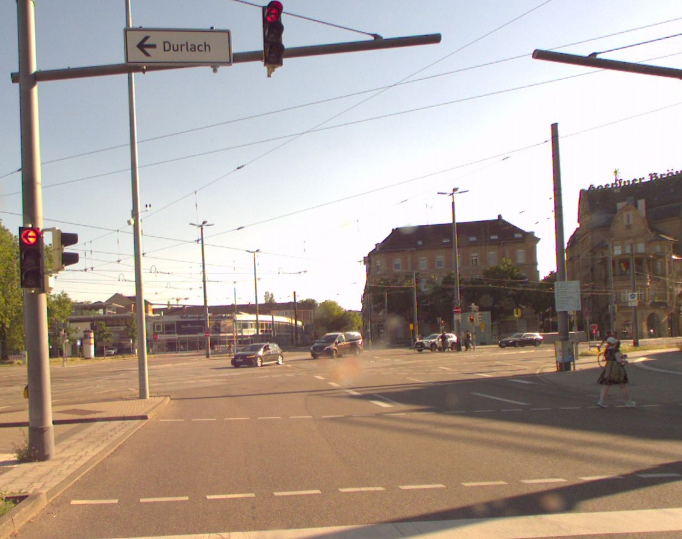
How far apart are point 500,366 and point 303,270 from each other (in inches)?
459

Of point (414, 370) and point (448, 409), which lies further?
point (414, 370)

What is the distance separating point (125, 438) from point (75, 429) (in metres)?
1.62

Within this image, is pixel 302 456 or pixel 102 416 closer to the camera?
pixel 302 456

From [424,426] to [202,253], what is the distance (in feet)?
157

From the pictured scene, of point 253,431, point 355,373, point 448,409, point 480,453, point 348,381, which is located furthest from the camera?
point 355,373

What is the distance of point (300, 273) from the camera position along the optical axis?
33.0 m

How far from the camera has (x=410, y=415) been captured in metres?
12.0

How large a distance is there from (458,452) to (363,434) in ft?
6.03

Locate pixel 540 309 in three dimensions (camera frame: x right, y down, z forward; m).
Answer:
(26.90, 6.06, 86.04)

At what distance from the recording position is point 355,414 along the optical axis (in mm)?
11998

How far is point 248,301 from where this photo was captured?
56.2 metres

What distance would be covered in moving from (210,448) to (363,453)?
2182 millimetres

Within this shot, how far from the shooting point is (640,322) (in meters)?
91.4

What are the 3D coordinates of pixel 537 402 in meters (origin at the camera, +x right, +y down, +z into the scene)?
(4.66, 3.30, 14.76)

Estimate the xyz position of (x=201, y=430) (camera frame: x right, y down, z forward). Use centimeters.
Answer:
(-249, 284, 933)

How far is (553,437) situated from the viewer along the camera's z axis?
30.8 feet

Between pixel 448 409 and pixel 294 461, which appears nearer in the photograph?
pixel 294 461

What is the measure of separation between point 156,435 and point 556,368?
22.0 m

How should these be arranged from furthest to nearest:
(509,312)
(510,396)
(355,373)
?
(509,312) → (355,373) → (510,396)

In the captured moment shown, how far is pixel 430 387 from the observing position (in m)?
18.8

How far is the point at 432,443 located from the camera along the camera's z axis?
8579mm

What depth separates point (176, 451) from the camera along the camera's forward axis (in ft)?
24.3
